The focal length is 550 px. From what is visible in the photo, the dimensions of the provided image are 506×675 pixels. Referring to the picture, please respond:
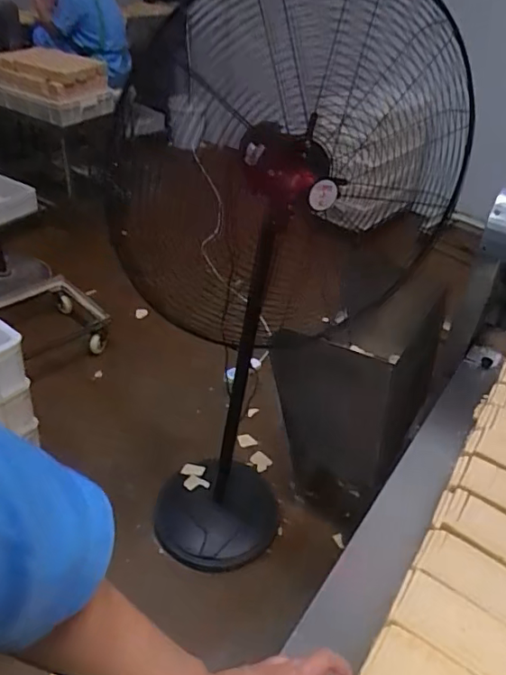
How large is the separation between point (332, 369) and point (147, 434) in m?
0.976

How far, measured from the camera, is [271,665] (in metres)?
0.488

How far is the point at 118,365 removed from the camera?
8.138 feet

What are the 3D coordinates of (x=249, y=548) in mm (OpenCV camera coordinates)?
(-11, 675, 1773)

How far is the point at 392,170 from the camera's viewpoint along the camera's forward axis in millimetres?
1108

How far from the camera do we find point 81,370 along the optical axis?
248.0 centimetres

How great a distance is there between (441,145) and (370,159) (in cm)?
20.3

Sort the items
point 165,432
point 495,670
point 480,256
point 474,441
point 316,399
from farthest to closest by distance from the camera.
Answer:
1. point 165,432
2. point 316,399
3. point 480,256
4. point 474,441
5. point 495,670

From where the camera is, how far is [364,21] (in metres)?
0.981

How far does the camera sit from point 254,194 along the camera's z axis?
4.014 ft

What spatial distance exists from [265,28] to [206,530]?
4.708 ft

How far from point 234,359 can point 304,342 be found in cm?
77.1

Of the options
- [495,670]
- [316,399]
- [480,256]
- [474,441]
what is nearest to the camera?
[495,670]

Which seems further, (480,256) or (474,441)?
(480,256)

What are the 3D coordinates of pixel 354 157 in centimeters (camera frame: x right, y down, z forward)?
(20.1, -35.7, 108.6)

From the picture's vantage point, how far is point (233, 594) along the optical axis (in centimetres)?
166.7

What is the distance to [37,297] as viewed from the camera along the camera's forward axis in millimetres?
2668

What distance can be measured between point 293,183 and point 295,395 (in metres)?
0.782

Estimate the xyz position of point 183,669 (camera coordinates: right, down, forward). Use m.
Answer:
(-0.054, 0.258, 0.433)

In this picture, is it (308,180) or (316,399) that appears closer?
(308,180)

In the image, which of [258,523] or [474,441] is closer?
[474,441]

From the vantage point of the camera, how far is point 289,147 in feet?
3.644

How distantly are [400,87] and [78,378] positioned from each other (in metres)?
1.899
